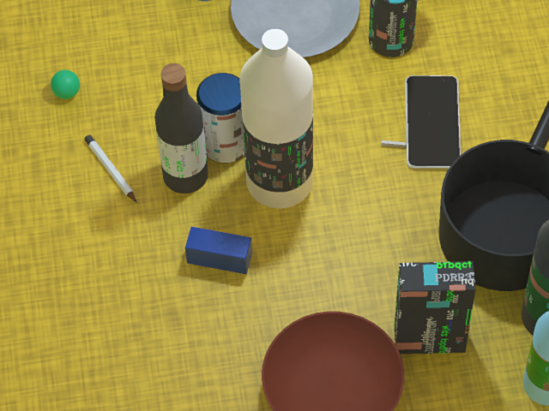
How far apart, point to point, are the bowl near (333, 366) and the phone near (432, 122)?
0.4 m.

Would you say the phone near (432, 122) sits under 1 m away from the camera?
No.

Say the depth of the can near (221, 116).
2.2 m.

depth of the block near (219, 250)
2.2 m.

In this picture, how far from the camera is the bowl near (333, 366)?
2.2 m.

What is the Euclidean distance between the can near (221, 116) and the surface at (419, 327)?
0.4 m.

Distance of the surface at (334, 44) relative to the surface at (500, 66)?
0.2 m.

the depth at the surface at (298, 198)?
2.3 m.

